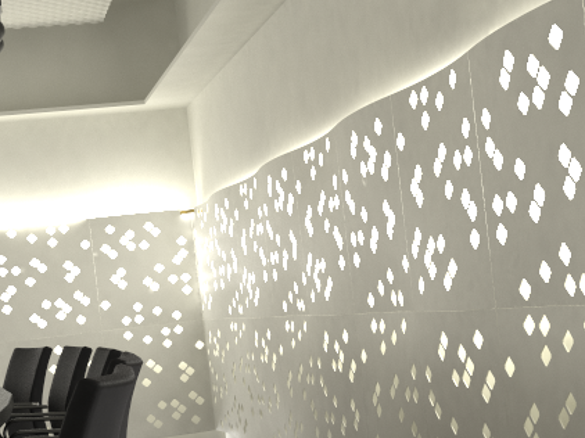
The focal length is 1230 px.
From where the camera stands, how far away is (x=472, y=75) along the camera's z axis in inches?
124

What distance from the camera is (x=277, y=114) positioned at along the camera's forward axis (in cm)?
531

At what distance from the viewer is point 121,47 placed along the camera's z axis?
731 cm

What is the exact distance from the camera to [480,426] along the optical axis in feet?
10.8

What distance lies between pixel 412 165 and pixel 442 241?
9.4 inches

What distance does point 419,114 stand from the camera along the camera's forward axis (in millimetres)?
3558

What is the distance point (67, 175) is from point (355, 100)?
3.27 meters

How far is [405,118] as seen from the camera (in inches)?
144

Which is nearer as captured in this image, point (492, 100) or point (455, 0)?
point (492, 100)

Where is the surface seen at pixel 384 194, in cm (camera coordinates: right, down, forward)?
(28, -7, 386)

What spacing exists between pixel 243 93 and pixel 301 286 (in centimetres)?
131

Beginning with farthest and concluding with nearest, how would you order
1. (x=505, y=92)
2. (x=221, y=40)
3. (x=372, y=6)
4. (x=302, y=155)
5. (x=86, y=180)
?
(x=86, y=180) → (x=221, y=40) → (x=302, y=155) → (x=372, y=6) → (x=505, y=92)

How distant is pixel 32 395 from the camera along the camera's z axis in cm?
464

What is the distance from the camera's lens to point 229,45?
5.74 metres

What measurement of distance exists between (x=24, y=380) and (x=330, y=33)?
1815 millimetres

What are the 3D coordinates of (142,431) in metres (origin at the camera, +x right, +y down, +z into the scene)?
(-0.87, 1.23, 6.99)

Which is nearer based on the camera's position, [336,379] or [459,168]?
[459,168]

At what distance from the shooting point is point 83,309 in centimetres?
697

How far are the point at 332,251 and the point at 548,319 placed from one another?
163 centimetres

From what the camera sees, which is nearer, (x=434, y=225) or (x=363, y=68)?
(x=434, y=225)

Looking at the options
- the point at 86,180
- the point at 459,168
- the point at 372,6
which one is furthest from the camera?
the point at 86,180

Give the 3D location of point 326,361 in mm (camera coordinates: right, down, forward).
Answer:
(128, 538, 4643)

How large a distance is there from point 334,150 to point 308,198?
0.43 metres
